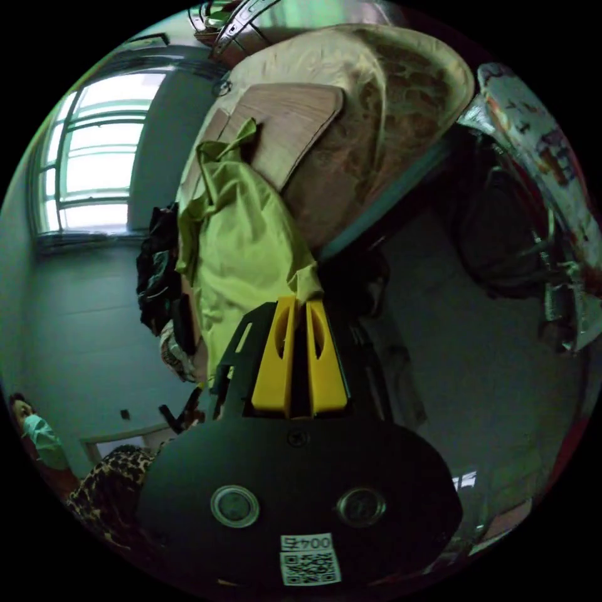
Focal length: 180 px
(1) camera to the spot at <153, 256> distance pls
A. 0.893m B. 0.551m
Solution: A
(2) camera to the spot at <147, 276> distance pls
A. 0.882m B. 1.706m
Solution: A
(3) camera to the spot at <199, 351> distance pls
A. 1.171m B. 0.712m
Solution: B
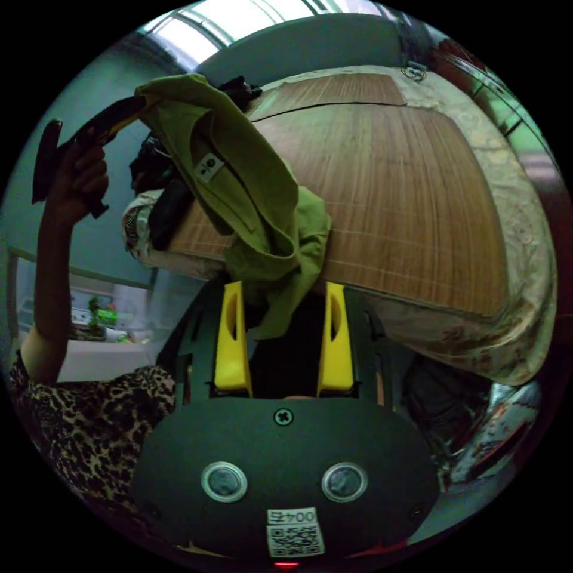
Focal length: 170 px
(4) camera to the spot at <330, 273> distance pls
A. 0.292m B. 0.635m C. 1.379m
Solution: A
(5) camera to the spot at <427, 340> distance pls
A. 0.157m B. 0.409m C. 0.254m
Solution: C
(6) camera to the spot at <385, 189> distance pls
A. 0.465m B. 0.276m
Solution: B
